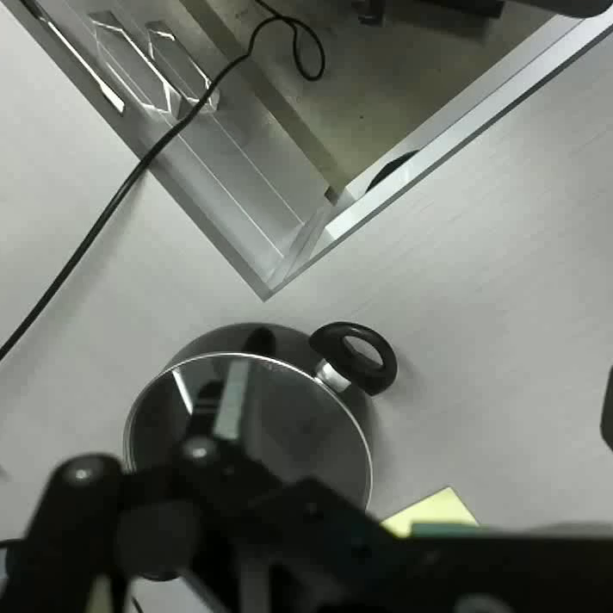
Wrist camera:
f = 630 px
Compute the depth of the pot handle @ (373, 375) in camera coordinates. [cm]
56.0 cm
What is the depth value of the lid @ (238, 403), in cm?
13.3 cm
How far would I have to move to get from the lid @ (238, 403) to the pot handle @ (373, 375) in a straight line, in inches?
17.1 in
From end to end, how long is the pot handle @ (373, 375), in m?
0.079 m
